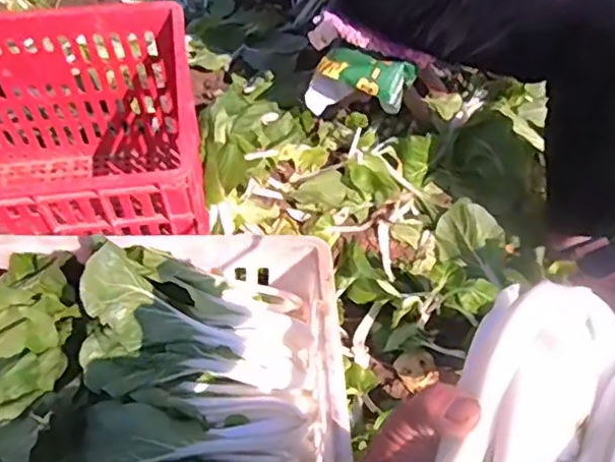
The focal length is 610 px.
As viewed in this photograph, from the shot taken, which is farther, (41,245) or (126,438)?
(41,245)

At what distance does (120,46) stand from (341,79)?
15.04 inches

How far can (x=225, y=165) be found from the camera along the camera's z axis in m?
1.09

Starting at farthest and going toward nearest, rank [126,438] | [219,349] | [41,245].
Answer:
[41,245] > [219,349] > [126,438]

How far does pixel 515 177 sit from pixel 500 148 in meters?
0.06

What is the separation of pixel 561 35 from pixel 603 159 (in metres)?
0.20

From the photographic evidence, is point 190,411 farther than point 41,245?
No

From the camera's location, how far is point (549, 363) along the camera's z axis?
0.26 meters

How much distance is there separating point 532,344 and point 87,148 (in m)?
1.04

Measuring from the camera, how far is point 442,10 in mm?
1014

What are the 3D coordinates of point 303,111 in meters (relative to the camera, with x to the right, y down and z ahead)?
(-0.008, -0.230, 1.240)

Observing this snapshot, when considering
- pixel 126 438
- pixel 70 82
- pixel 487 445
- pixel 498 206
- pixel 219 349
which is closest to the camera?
pixel 487 445

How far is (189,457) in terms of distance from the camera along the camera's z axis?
0.55 metres

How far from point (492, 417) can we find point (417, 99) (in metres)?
1.06

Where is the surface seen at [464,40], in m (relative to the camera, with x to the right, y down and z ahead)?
(0.246, -0.296, 1.009)

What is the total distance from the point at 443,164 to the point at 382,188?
0.14 meters

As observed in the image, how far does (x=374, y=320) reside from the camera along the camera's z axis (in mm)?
993

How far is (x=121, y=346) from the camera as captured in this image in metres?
0.58

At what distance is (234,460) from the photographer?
0.57 meters

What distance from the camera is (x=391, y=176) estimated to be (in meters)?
1.19

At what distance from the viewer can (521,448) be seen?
250mm

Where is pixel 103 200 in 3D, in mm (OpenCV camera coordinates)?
(-258, -36, 780)

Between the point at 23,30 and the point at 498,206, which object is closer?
the point at 23,30
